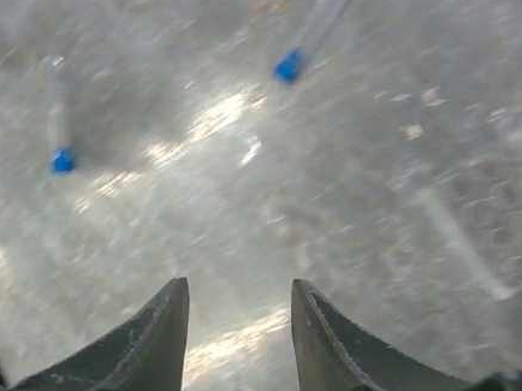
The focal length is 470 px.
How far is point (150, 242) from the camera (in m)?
0.337
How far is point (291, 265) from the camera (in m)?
0.318
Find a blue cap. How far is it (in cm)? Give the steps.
Location: (289, 67)
Edge pixels: (280, 79), (302, 54)
Size in the image = √((302 - 280)² + (79 - 54)²) = 33 px
Real size ≈ 2.3 cm
Distance = focal length · real size / size in the image = 470 · 2.3 / 33 = 32.8 cm
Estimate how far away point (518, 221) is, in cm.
28.6
